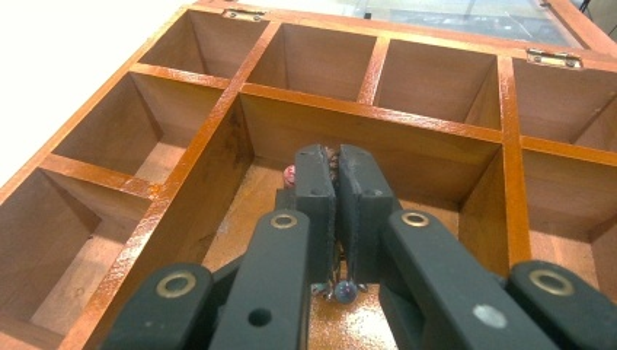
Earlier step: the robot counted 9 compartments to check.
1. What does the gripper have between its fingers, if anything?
It seems to be holding something small with reddish and blue-grey round parts, mostly hidden by the fingers.
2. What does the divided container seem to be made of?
It seems to be made of varnished wood.
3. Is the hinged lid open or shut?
Open
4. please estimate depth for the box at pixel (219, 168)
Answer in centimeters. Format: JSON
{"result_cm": 15.1}
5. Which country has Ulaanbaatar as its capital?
Mongolia
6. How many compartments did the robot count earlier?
9 compartments
